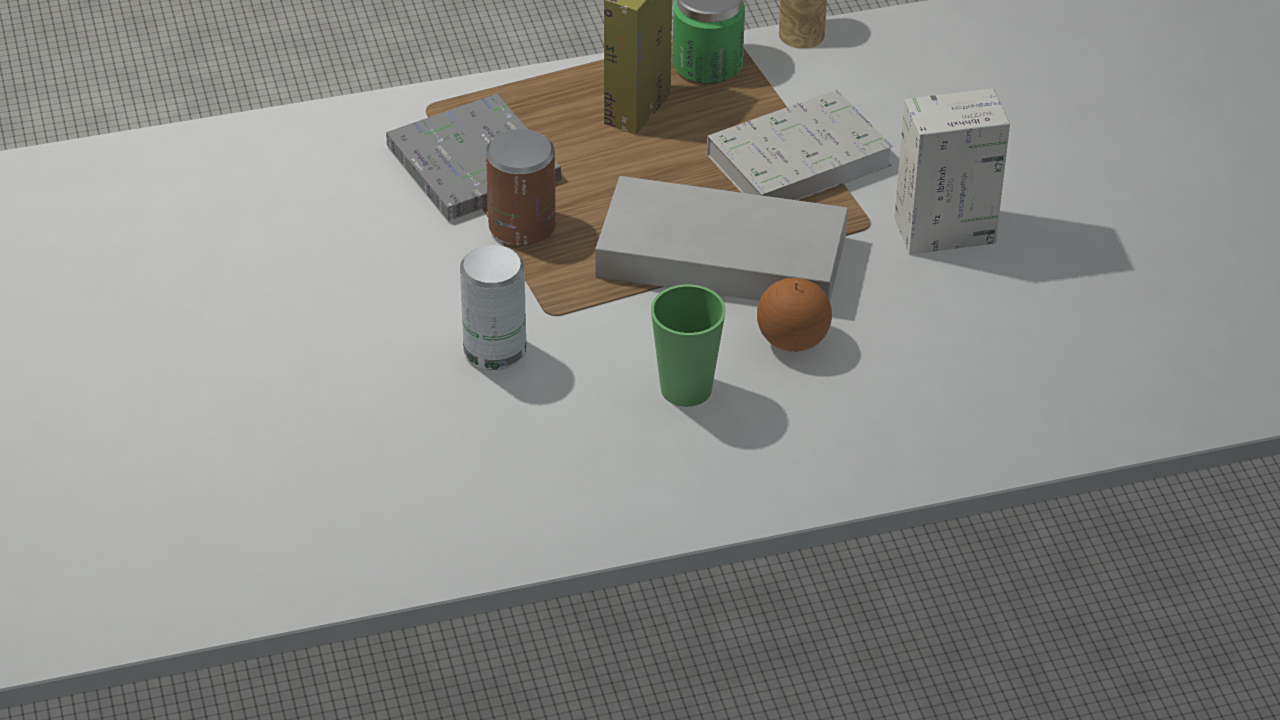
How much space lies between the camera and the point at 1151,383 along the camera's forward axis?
3104mm

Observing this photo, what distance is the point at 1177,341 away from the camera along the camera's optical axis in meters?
3.15

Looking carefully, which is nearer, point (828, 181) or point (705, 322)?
point (705, 322)

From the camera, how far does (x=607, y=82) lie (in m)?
3.36

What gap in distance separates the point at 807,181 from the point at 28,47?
1668 mm

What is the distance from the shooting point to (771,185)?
129.27 inches

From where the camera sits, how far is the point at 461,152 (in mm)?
3333

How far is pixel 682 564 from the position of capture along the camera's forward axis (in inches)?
115.42

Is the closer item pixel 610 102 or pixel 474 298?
pixel 474 298

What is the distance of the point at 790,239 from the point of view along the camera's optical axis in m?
3.20

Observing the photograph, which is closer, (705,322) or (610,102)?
(705,322)

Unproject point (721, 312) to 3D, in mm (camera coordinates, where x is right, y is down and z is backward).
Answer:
(83, -48, -3025)

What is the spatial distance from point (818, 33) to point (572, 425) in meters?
0.70

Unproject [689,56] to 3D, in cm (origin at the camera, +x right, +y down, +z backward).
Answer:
(5.7, -34.9, -343.3)

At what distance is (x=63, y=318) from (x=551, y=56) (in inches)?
58.53

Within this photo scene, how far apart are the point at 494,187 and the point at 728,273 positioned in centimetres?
26.9

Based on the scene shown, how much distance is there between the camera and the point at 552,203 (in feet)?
10.61
